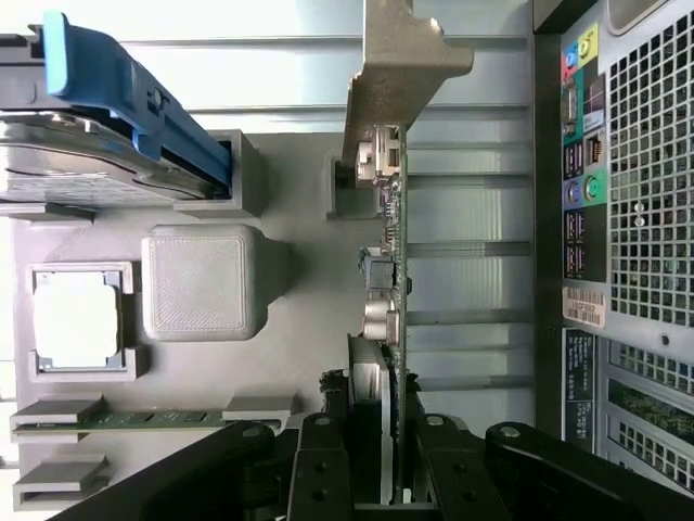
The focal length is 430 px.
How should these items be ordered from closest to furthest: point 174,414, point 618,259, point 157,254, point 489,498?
point 489,498, point 157,254, point 618,259, point 174,414

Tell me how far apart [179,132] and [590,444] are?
259 mm

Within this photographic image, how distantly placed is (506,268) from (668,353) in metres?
0.099

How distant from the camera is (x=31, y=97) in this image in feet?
0.301

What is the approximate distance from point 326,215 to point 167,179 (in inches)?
3.05

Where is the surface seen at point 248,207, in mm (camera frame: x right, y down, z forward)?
(-49, -29, 214)

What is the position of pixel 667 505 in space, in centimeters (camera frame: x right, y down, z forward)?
(5.7, 4.2, 7.5)

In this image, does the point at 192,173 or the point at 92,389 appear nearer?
the point at 192,173

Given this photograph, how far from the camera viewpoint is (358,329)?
0.806ft

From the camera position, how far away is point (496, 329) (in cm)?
25.1

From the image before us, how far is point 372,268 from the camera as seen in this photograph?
5.47 inches

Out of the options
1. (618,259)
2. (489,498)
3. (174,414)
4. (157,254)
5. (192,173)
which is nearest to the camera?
(489,498)

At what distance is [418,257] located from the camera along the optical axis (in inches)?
9.85

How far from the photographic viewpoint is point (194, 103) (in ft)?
0.806

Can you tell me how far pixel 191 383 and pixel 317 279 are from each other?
9.4 centimetres

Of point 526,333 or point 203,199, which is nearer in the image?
point 203,199

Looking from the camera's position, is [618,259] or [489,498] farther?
[618,259]

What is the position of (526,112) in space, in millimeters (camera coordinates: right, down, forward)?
(105, -89, 245)

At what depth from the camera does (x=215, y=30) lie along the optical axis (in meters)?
0.244

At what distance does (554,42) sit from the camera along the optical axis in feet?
0.756

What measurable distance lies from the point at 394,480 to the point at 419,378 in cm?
13.8

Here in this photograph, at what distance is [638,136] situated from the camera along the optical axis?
0.573 ft

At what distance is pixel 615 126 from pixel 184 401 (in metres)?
0.263
